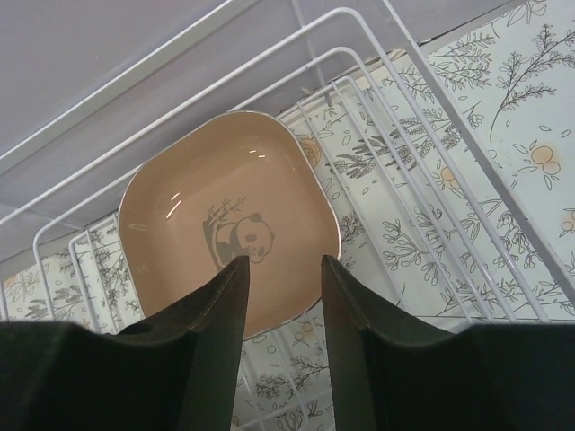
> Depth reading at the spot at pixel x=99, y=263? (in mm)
299 mm.
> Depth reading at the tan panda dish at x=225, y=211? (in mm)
264 mm.
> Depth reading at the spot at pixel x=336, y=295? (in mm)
104 mm.
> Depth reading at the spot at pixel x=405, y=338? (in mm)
67 mm.
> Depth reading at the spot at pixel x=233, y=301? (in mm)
107 mm.
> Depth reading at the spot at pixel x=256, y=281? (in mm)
250 mm.
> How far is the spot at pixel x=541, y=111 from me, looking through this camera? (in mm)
230 mm.
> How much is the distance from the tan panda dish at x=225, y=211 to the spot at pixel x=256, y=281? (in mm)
57 mm.
